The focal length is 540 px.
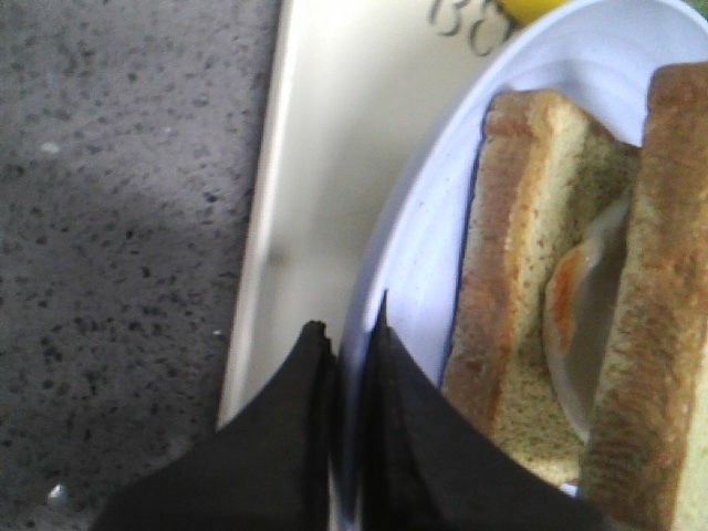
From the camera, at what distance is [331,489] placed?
0.107 m

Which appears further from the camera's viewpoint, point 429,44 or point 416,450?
point 429,44

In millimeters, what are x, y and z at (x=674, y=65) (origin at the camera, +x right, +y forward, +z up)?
(80, 136, 44)

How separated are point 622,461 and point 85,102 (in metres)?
0.150

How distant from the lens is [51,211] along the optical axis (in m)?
0.127

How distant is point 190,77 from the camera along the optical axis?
150 mm

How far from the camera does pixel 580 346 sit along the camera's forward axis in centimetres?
14.8

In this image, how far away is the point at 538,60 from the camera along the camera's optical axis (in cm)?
16.3

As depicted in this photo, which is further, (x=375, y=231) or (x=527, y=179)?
(x=527, y=179)

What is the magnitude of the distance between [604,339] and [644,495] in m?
0.042

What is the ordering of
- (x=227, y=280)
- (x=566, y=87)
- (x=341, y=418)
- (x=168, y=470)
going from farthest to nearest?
(x=566, y=87) > (x=227, y=280) > (x=341, y=418) > (x=168, y=470)

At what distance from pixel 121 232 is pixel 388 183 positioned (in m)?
0.093

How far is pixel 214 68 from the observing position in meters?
0.154

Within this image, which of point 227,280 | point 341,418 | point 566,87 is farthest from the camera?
point 566,87

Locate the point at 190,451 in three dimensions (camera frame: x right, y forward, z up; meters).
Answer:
(-0.021, 0.070, -0.027)

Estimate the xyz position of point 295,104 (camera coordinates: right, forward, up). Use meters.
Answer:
(-0.019, 0.171, 0.043)

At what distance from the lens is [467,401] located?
0.481 ft

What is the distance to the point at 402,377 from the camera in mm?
94

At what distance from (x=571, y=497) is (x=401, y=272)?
8.3 cm

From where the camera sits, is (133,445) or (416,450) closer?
(416,450)

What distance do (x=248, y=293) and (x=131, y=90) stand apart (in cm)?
6.0

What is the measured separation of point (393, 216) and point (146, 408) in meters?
0.080

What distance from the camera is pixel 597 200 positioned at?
159 millimetres
